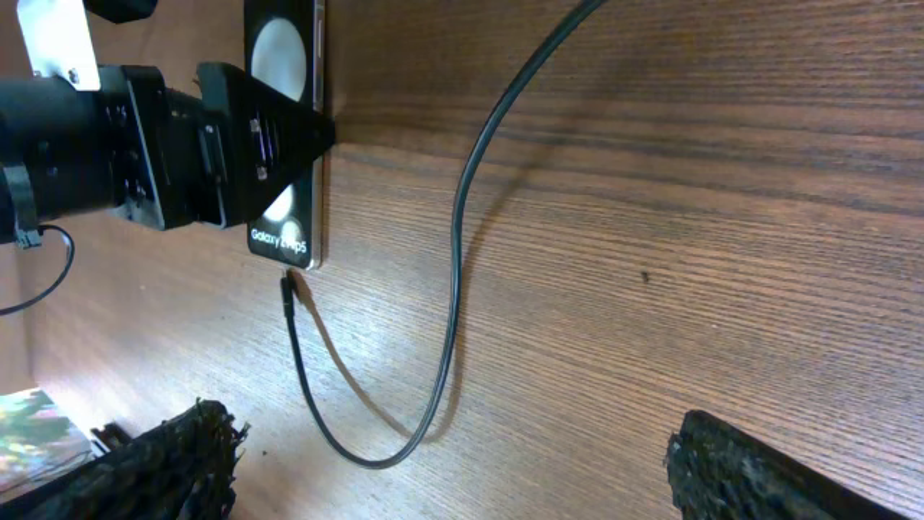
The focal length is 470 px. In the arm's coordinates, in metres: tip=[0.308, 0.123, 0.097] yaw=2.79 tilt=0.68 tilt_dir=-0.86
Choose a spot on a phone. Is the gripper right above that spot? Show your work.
Phone: at (283, 22)
Spot straight below the gripper: (617, 323)
Error right in the picture ≈ -0.195 m
Error up in the picture ≈ 0.149 m
Picture right, in the arm's axes = (cos(yaw), sin(yaw)) = (cos(2.79), sin(2.79)) = (-0.939, 0.344)
Picture up, in the arm's axes = (-sin(yaw), cos(yaw)) = (-0.344, -0.939)
Move = error right × picture right + error up × picture up = -0.195 × (-0.939, 0.344) + 0.149 × (-0.344, -0.939) = (0.132, -0.207) m
Target = tip + move = (0.308, 0.123) + (0.132, -0.207) = (0.440, -0.084) m
Distance to move = √(0.132² + (-0.207)²) = 0.246 m
Lined up (within 0.02 m)? 0.246 ≥ 0.02, so no
